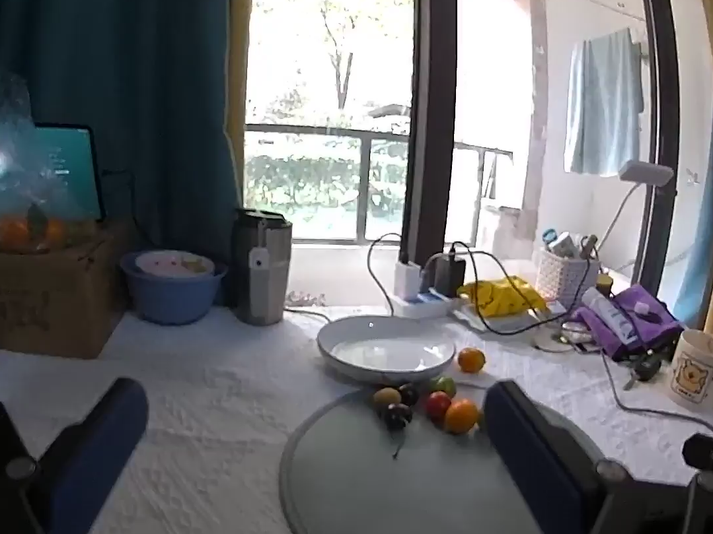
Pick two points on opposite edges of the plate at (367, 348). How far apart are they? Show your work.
Physical span ≈ 17.6 cm
Opposite edges: (318, 345), (454, 355)
Span in pixels = √((454 - 318)² + (355 - 345)²) = 136 px
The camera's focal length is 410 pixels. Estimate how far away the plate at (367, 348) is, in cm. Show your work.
Depth = focal length × physical span / span in pixels = 410 × 17.6 / 136 = 53.1 cm
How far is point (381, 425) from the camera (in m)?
0.376
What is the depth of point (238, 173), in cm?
60.3
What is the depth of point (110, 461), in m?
0.082
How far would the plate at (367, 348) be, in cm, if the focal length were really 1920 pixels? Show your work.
Depth = focal length × physical span / span in pixels = 1920 × 17.6 / 136 = 248.5 cm
